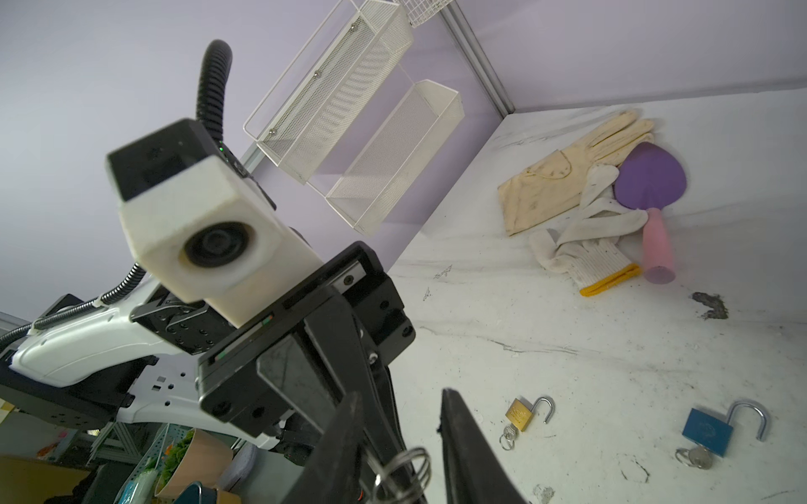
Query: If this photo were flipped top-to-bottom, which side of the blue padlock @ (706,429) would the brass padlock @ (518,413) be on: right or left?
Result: left
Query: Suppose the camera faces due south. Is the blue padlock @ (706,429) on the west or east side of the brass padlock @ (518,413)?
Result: west
